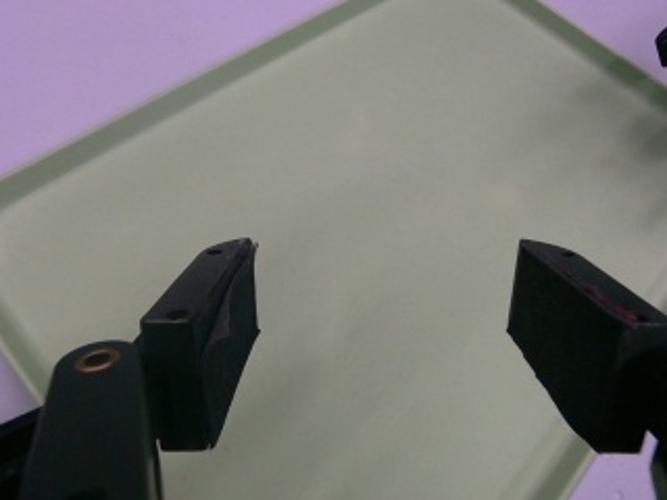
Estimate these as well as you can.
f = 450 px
Depth of the surface at (559, 471) from the viewer, in cm? Use a full sentence. The photo places the surface at (559, 471) at a depth of 23.8 cm.
Nearer to camera: the surface at (580, 151), or the surface at (432, 278)? Use a full sentence. Depth-wise, of the surface at (580, 151) and the surface at (432, 278), the nearer is the surface at (432, 278).
Give the range difference of the surface at (501, 92) relative to the surface at (269, 255). [cm] Use a full sentence. In this image, the surface at (501, 92) is behind the surface at (269, 255) by roughly 6.8 cm.
Distance of the surface at (649, 273) from camera < 40 cm? Answer yes or no. Yes
How much distance lies between the surface at (501, 92) and the surface at (517, 367), point to point, in cm? Use a full sentence. The distance from the surface at (501, 92) to the surface at (517, 367) is 20.6 cm.
Estimate depth: the surface at (517, 367). [cm] Use a full sentence. The distance from the camera to the surface at (517, 367) is 26.6 cm.
